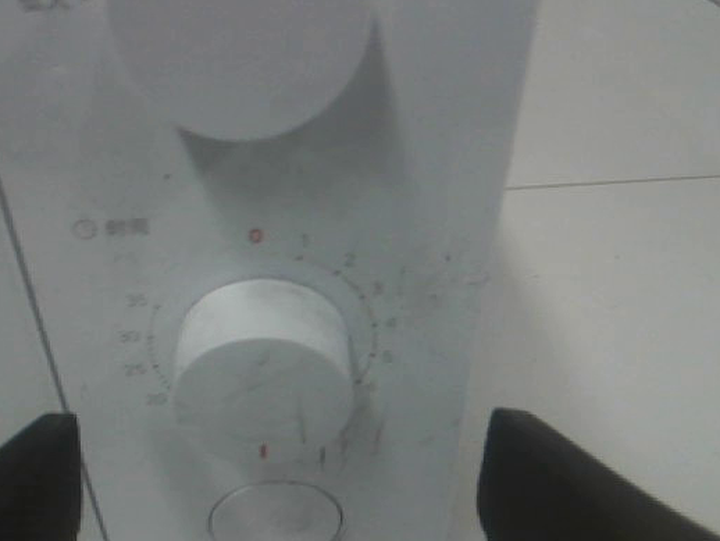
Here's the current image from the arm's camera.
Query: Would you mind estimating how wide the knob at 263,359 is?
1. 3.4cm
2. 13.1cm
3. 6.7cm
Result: 1
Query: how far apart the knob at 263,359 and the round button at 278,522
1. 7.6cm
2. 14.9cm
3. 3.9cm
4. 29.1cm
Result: 1
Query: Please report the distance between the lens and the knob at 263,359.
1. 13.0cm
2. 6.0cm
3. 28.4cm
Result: 1
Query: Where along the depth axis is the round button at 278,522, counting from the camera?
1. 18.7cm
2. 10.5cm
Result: 1
